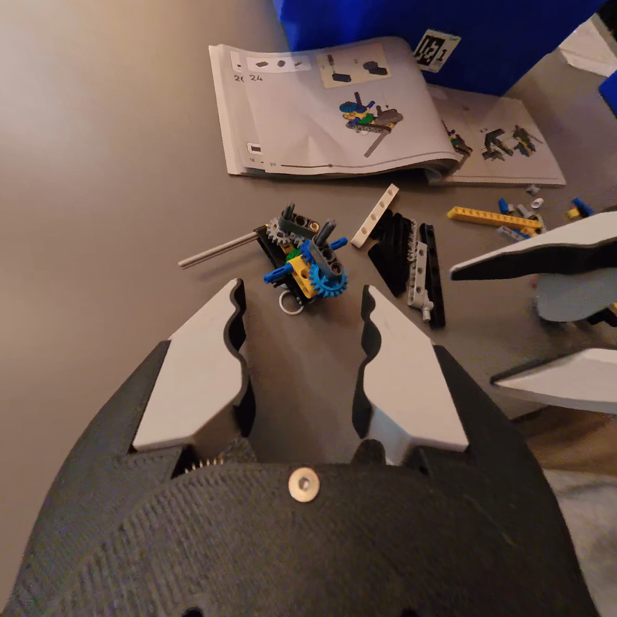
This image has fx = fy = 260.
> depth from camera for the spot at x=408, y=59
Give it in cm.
Around 22.3 cm.
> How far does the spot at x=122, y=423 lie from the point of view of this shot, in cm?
Maybe 6.5 cm.
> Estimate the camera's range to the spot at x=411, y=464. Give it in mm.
The depth is 65 mm.
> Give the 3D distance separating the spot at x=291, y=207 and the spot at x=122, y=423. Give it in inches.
Around 4.5 in.
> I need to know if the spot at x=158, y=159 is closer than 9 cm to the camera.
No.
